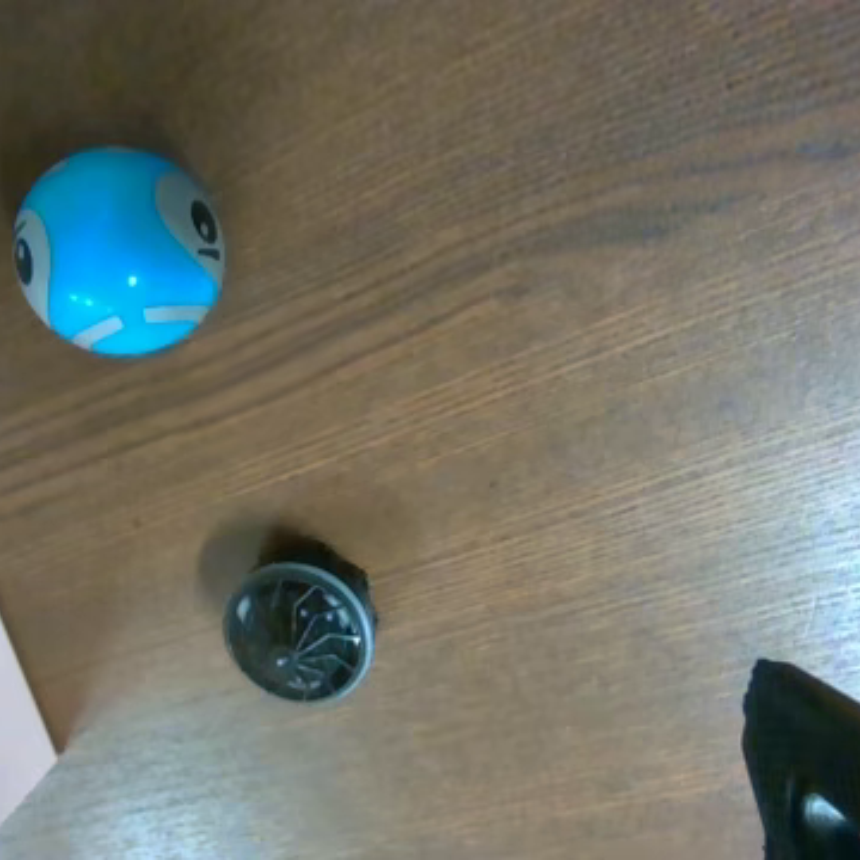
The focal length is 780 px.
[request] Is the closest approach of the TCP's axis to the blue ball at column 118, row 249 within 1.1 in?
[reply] No
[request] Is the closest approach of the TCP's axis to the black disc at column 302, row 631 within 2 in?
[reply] No
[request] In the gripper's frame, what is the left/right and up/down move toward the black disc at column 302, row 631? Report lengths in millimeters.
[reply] Left: 10 mm / down: 99 mm
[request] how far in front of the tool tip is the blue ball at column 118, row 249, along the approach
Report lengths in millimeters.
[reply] Roughly 136 mm
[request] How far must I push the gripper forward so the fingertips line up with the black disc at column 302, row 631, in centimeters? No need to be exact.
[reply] Roughly 14 cm
